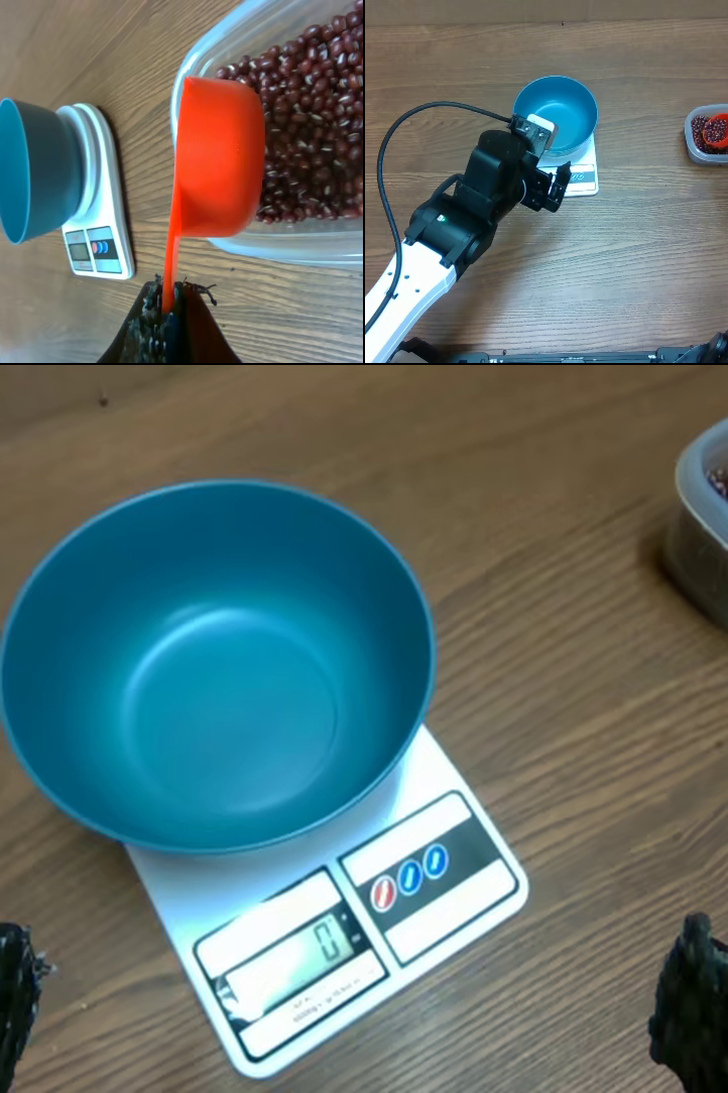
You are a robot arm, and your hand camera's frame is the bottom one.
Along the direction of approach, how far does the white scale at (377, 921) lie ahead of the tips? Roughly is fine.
approx. 15cm
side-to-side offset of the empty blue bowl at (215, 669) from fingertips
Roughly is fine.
left: 7cm
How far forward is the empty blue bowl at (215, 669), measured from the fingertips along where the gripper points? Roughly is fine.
approx. 23cm
